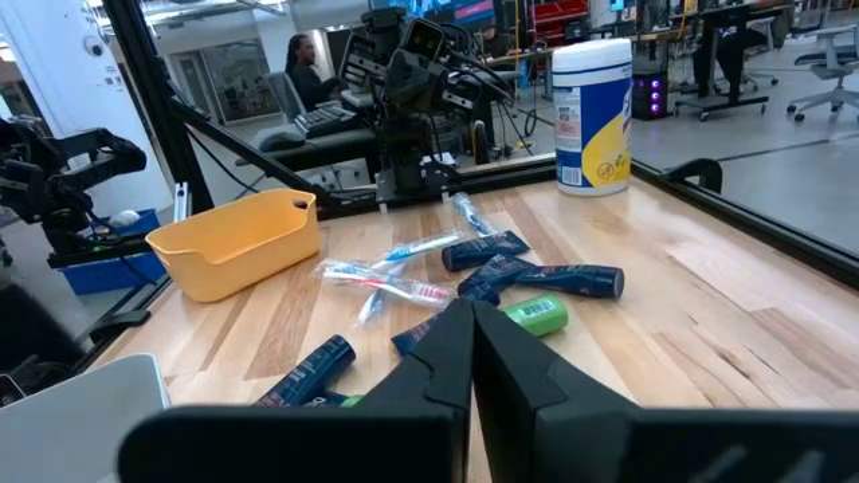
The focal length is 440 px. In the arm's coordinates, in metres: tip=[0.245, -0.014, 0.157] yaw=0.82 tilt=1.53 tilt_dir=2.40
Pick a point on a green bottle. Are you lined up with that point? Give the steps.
Green bottle: at (538, 314)
Going straight down, the gripper lands: below the picture
Error right in the picture: about 0.057 m
Error up in the picture: about 0.222 m
Picture right, in the arm's axes = (cos(yaw), sin(yaw)) = (cos(0.82), sin(0.82)) = (0.682, 0.731)
Picture up, in the arm's axes = (-sin(yaw), cos(yaw)) = (-0.731, 0.682)
Move = error right * picture right + error up * picture up = 0.057 * (0.682, 0.731) + 0.222 * (-0.731, 0.682) = (-0.123, 0.193) m
New position = tip + move = (0.245, -0.014) + (-0.123, 0.193) = (0.122, 0.179) m
Distance to move = sqrt((-0.123)^2 + 0.193^2) = 0.229 m
Lined up (within 0.02 m)? 0.229 >= 0.02, so no
